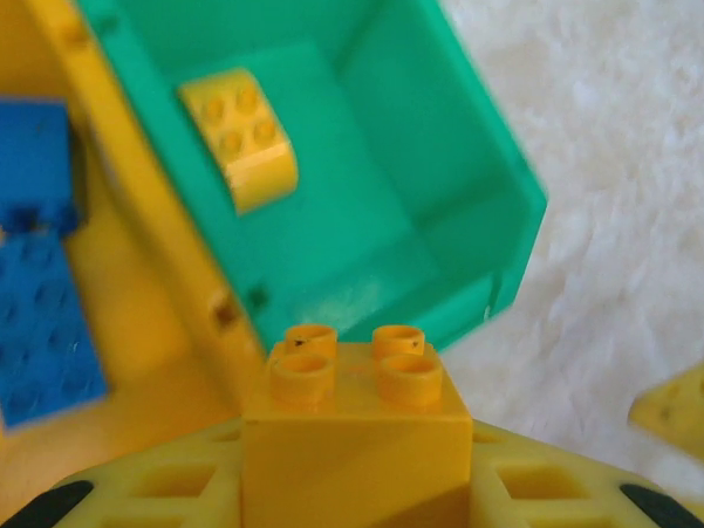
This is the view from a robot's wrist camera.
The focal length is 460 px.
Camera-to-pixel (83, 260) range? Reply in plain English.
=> Maybe 18.4 centimeters.
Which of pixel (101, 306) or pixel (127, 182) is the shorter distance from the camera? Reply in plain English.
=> Pixel (127, 182), by the look of it.
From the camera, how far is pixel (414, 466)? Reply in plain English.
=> 6.6 centimeters from the camera.
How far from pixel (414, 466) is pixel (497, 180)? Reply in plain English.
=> Straight line: 14.0 centimeters.
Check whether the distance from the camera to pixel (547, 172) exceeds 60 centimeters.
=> no
